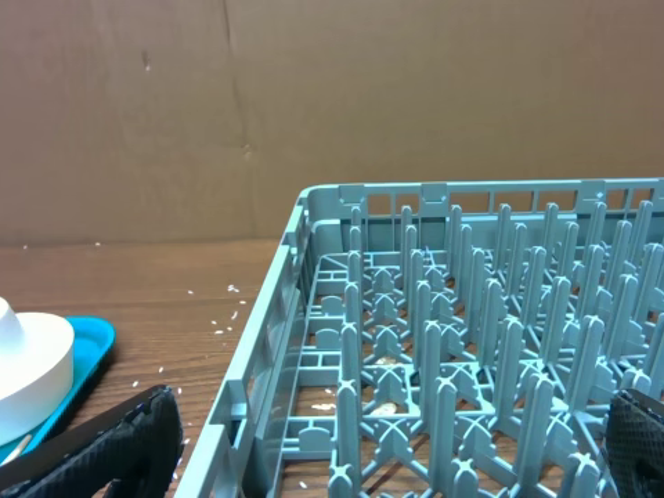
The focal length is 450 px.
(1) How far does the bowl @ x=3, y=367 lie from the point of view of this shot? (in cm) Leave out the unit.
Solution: 29.5
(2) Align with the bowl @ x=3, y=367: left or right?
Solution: left
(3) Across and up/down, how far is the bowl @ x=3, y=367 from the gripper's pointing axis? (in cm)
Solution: 25.9 left, 12.4 down
